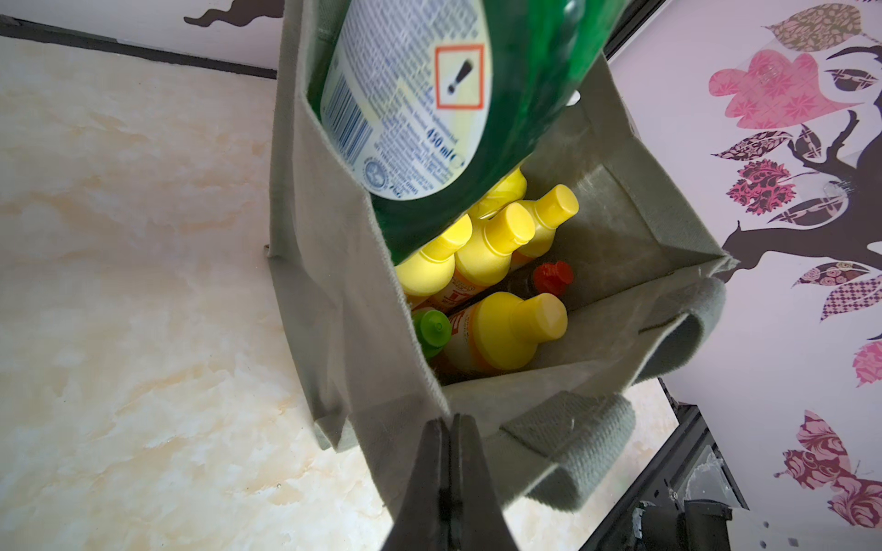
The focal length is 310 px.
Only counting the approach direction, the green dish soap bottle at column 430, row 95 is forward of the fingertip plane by 5 cm.
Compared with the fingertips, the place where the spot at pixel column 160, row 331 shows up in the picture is higher.
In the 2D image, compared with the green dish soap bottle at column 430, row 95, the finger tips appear lower.
